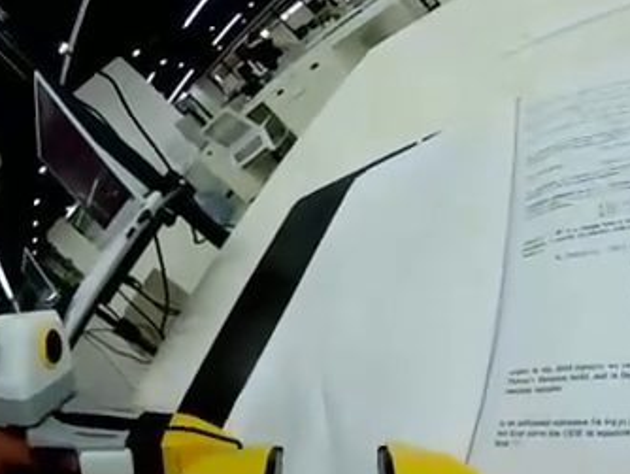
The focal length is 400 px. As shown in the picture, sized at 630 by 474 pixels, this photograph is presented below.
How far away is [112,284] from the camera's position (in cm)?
45.9

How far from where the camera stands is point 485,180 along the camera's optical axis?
9.06 inches

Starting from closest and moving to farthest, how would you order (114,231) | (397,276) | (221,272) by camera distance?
(397,276)
(221,272)
(114,231)

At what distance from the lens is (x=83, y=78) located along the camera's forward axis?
13.691 ft

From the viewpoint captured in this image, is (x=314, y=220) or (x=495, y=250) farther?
(x=314, y=220)

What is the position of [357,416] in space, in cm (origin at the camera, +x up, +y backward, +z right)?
(-8.3, -17.2, 2.0)

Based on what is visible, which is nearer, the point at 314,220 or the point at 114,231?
the point at 314,220

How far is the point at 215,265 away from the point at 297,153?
0.249m

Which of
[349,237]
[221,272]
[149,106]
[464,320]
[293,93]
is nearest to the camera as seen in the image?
[464,320]

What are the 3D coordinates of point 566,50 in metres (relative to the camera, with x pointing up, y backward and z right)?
(0.177, -0.283, 0.226)

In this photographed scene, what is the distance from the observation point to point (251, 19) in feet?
16.629

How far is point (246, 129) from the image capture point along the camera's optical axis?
3.153 metres

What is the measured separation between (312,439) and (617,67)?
0.310 metres

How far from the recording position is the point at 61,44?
3083 mm

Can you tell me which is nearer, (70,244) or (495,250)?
(495,250)

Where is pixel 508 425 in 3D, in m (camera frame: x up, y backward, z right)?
(-0.063, -0.115, 0.067)

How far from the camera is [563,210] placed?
0.165m

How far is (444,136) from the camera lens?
0.320 m

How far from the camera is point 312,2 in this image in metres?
4.919

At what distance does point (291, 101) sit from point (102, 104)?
2.673 m

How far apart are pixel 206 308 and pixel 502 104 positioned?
0.386 meters

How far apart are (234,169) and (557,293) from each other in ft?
11.433

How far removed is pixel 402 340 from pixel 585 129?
16.2 cm
